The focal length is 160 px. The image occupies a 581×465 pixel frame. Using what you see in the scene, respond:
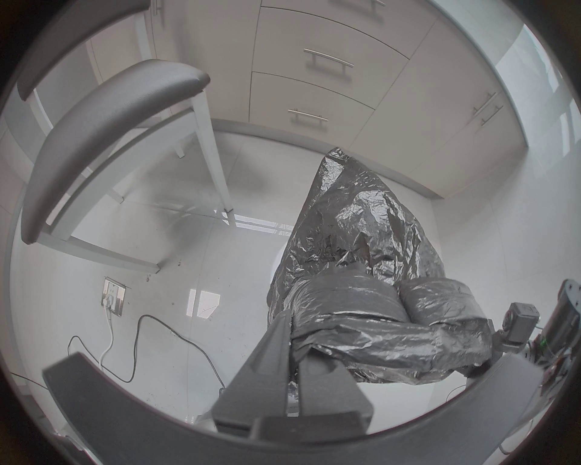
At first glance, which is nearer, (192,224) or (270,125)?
(192,224)

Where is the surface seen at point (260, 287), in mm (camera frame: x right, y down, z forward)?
(-98, 178, 486)

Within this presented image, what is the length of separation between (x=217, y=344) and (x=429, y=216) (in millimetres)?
1302

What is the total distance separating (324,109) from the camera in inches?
18.79

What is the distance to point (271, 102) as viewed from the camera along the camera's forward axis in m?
0.48

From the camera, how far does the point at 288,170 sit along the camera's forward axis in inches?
26.15

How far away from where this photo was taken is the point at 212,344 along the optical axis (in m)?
0.39

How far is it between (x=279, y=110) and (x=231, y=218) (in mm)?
452

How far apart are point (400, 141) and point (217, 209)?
2.616ft

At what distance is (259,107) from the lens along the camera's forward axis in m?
0.50

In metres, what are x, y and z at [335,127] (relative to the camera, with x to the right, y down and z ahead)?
(0.184, -0.423, 0.545)

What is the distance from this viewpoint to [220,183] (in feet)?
1.26

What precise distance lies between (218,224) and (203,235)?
65mm

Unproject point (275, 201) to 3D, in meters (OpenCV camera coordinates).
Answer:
(-0.058, -0.121, 0.600)

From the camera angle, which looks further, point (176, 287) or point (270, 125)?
point (270, 125)

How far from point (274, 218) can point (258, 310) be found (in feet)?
1.06

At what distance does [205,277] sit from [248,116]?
0.64m

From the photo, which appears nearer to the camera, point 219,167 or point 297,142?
point 219,167

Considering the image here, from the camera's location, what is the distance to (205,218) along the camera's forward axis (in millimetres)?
519

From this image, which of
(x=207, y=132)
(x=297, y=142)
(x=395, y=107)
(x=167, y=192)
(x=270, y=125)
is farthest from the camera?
(x=297, y=142)

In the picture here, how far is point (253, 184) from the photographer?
0.60 m

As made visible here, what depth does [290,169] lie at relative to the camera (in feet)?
2.19

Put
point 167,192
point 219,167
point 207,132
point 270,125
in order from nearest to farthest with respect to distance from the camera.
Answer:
point 207,132, point 219,167, point 167,192, point 270,125
